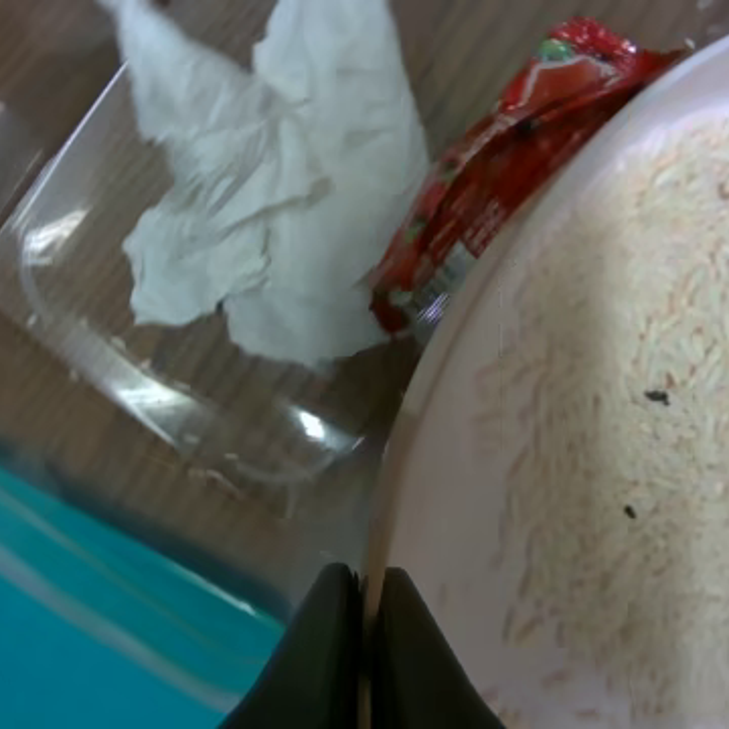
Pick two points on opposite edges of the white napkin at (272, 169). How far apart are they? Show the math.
Physical size ~ 11.1 cm
Endpoints: (260, 44), (291, 360)
Size in pixels = sqrt((291 - 260)**2 + (360 - 44)**2) = 318 px
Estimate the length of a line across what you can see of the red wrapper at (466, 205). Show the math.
Physical size ~ 12.9 cm
Endpoints: (372, 309), (620, 38)
Size in pixels = sqrt((620 - 372)**2 + (309 - 38)**2) = 367 px
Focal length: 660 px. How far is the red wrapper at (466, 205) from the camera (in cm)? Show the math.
Distance from the camera = focal length * physical size / size in pixels = 660 * 12.9 / 367 = 23.2 cm
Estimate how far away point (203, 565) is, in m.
0.27
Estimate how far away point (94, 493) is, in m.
0.26
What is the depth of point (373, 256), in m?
0.23
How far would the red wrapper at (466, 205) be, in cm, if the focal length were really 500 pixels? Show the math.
Distance from the camera = focal length * physical size / size in pixels = 500 * 12.9 / 367 = 17.6 cm
